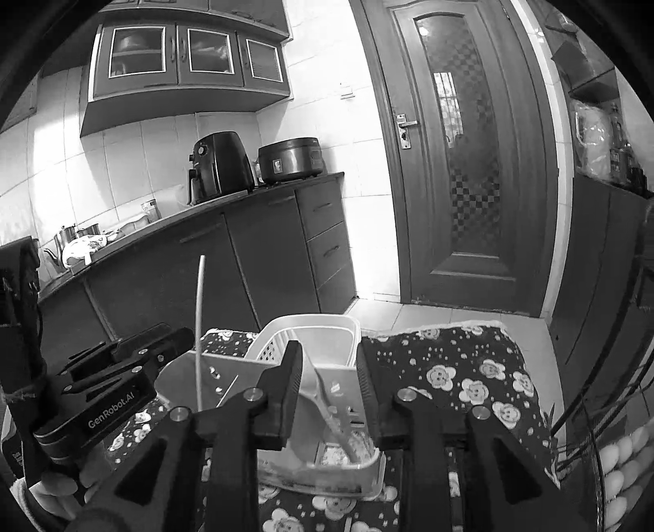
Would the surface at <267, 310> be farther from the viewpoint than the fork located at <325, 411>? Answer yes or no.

yes

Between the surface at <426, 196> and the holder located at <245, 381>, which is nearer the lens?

holder located at <245, 381>

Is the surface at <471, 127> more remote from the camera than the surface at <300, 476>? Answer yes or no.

yes

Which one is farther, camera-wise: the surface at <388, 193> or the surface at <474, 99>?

surface at <388, 193>

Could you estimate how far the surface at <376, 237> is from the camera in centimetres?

137.3

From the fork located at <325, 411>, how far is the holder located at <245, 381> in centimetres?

7.6

